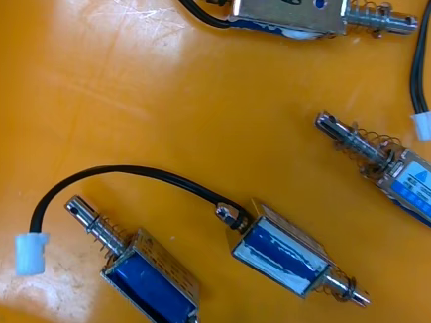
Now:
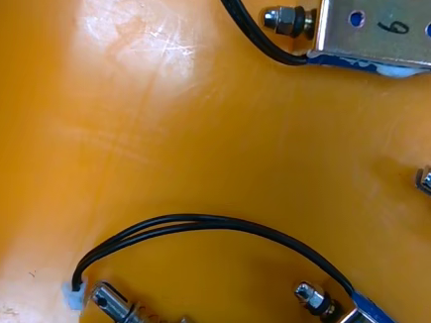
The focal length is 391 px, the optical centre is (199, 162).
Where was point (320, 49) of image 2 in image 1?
[235, 14]
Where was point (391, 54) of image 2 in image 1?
[288, 20]
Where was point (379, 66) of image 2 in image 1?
[284, 30]
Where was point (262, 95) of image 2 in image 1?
[200, 52]
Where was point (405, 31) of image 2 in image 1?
[299, 2]
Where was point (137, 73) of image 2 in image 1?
[103, 32]
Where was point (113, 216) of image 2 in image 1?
[84, 146]
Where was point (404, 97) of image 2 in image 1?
[311, 56]
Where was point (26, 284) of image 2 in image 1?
[15, 201]
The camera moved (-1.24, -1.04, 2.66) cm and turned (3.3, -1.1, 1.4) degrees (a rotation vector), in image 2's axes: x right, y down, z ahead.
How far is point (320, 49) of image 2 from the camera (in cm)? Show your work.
Match in image 1: (235, 14)
Lens distortion: small
With the camera's turn undone = (235, 14) rotated by (-3.3, 1.1, -1.4) degrees = (239, 38)
Shift in x = 239 - 320 = -81 px
Pixels from centre = 239 - 199 = 40 px
Depth = (focal length * move right - pixels from centre * move ahead) / shift = (391 * (-1.24) - 40 * 2.66) / (-81) = (-484.84 - 106.4) / (-81) = -591.24 / (-81) = 7.3 cm
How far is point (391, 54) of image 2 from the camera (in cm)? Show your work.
Match in image 1: (288, 20)
Lens distortion: small
With the camera's turn undone = (288, 20) rotated by (-3.3, 1.1, -1.4) degrees = (291, 42)
Shift in x = 291 - 391 = -100 px
Pixels from centre = 291 - 199 = 92 px
Depth = (focal length * move right - pixels from centre * move ahead) / shift = (391 * (-1.24) - 92 * 2.66) / (-100) = (-484.84 - 244.72) / (-100) = -729.56 / (-100) = 7.3 cm
